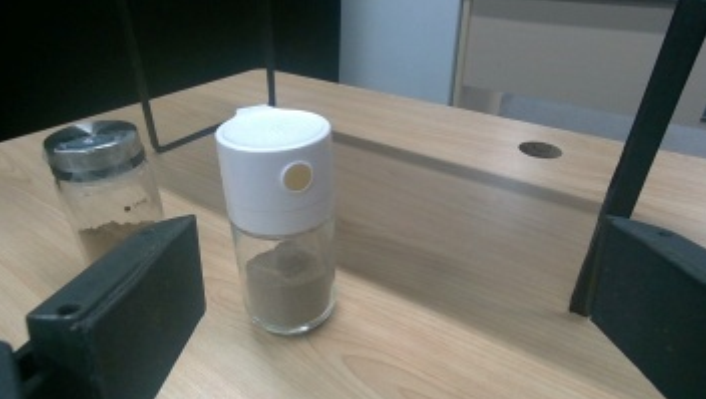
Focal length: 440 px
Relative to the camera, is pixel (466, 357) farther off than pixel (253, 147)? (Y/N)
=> Y.
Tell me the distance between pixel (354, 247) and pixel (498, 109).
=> 165 cm.
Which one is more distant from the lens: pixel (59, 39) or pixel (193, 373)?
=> Pixel (59, 39).
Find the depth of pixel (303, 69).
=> 162 cm.
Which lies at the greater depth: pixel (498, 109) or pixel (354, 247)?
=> Pixel (498, 109).
